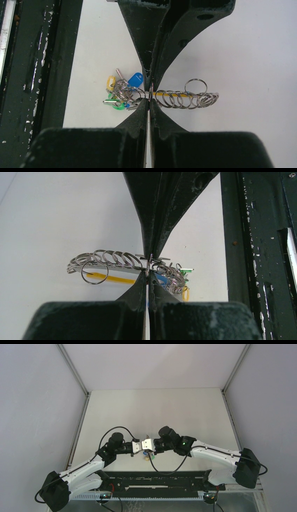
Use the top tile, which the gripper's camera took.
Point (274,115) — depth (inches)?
17.6
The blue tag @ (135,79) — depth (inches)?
11.3
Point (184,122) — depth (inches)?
13.1
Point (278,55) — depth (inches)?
18.2
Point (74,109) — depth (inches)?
10.1
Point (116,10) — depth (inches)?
11.2
